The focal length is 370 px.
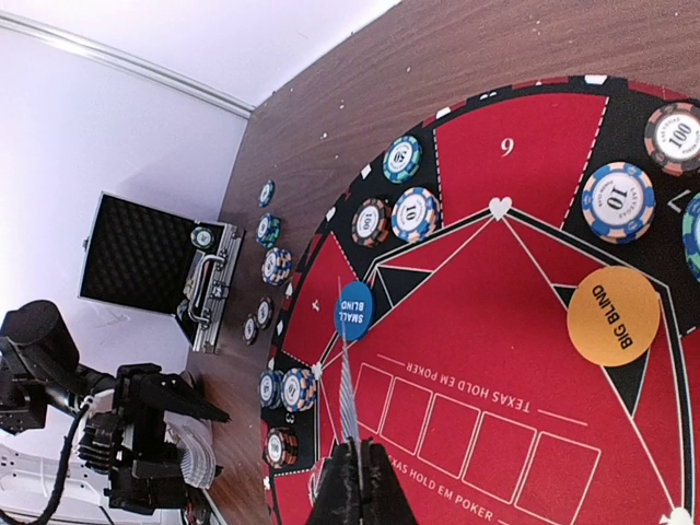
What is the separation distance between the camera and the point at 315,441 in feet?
0.974

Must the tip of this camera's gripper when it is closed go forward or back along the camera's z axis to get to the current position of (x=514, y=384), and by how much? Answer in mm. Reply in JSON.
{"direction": "forward", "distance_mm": 90}

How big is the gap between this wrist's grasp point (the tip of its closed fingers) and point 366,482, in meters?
0.021

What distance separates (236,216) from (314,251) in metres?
0.291

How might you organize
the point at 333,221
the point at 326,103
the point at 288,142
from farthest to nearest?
1. the point at 288,142
2. the point at 326,103
3. the point at 333,221

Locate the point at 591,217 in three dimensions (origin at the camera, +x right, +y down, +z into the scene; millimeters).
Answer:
(119, -21, 161)

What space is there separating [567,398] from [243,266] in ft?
1.511

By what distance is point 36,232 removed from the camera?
1.725 feet

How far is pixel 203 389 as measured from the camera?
548 millimetres

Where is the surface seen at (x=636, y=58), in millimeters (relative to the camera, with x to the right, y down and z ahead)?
(170, -122, 158)

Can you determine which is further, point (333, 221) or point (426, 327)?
point (333, 221)

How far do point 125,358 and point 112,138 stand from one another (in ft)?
1.474

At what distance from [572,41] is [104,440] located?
0.420 m

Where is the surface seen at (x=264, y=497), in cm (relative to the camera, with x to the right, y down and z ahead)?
(-10.0, 26.0, 34.1)

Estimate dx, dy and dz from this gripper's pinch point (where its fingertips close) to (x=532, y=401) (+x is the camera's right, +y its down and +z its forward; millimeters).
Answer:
(91, 20, 78)

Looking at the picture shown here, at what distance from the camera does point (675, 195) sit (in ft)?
0.437

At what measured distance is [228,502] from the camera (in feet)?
1.326

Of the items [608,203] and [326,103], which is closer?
[608,203]

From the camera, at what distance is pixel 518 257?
20.0 cm

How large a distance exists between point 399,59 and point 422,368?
0.305 metres

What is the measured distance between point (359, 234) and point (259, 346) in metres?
0.206

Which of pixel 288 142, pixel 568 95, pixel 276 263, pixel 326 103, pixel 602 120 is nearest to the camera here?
pixel 602 120

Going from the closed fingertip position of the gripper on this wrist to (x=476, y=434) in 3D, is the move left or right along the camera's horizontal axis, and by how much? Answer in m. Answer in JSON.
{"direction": "right", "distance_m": 0.068}

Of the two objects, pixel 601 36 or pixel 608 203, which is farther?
pixel 601 36

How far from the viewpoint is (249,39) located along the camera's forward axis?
55.0 cm

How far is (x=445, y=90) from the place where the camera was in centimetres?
28.7

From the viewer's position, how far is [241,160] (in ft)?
2.255
